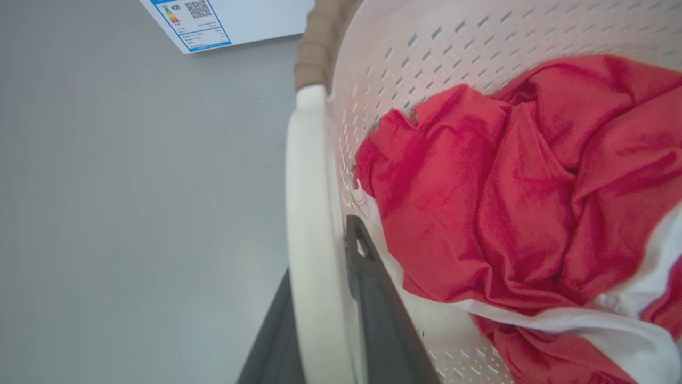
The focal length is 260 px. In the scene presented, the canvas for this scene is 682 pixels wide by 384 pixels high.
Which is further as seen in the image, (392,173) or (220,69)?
(220,69)

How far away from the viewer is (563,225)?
0.492ft

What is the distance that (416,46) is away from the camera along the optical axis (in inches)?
5.28

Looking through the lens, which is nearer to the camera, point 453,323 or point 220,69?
point 453,323

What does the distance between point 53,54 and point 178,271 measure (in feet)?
0.715

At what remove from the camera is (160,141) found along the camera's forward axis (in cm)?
21.6

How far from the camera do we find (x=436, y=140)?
0.552ft

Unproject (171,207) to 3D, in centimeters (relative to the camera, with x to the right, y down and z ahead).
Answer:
(-14.0, 1.9, 21.8)

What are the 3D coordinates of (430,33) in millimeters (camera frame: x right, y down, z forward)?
(47, -77, 131)

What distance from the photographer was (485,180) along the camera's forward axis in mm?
165

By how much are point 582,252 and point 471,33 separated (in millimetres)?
138

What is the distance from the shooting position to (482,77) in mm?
166

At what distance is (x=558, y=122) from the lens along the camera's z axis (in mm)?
154

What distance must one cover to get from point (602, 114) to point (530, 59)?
0.053 m

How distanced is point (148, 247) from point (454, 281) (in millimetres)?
239

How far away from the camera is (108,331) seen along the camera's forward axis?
0.710ft

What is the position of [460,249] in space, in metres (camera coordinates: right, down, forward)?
(0.075, 0.040, 0.159)

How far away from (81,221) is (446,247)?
29.2cm

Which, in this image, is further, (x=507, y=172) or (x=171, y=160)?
(x=171, y=160)

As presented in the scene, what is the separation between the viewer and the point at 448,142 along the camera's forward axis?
16.9 cm

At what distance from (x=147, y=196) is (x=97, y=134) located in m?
0.068
